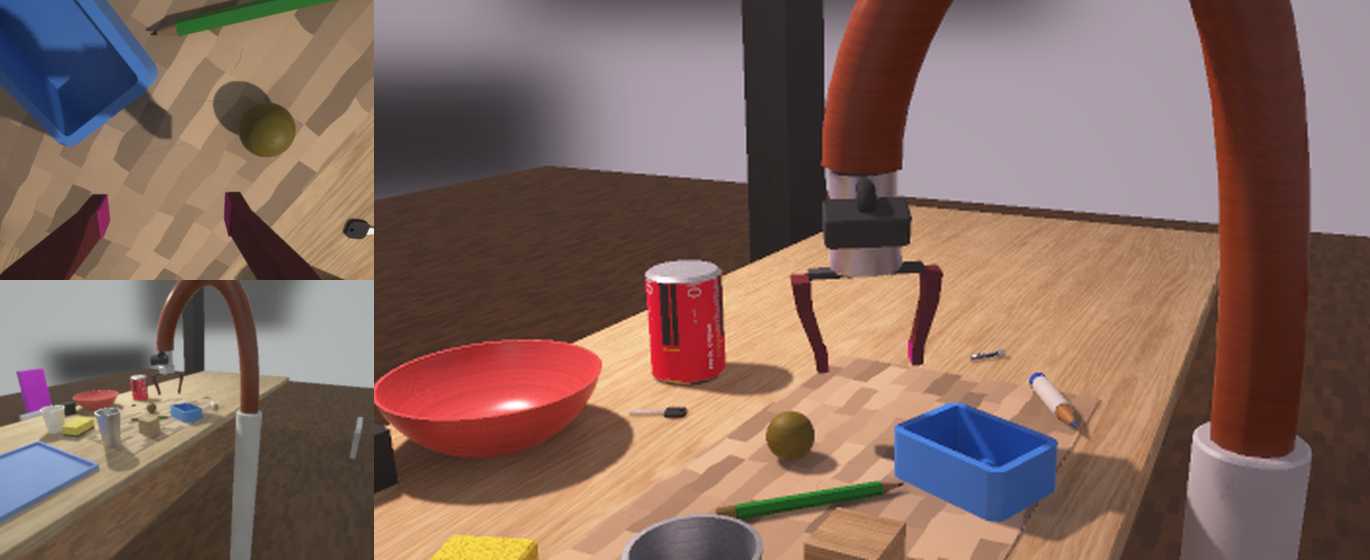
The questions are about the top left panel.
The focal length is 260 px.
(1) How far away does the ball seen at (266, 130) sit from the point where this was shot? (in millimetres)
Solution: 166
(2) Depth of the key seen at (365, 229) from the viewer? (in millimetres)
Solution: 238
(3) How far apart are the pencil seen at (266, 7) and the key seen at (365, 229) in real space, point to point? (in millimetres)
Solution: 217
(4) How much farther into the scene does point (371, 175) lie than the tray seen at (59, 51)? (in millimetres)
Solution: 37
(5) Which object has the greater depth, the pencil seen at (266, 7) or point (265, 212)?
Solution: point (265, 212)
(6) Tell me by how much point (159, 227) is farther from the camera than point (271, 155). (in millimetres)
Solution: 67
(7) Quick one: depth of point (146, 116)? (in millimetres)
Solution: 204
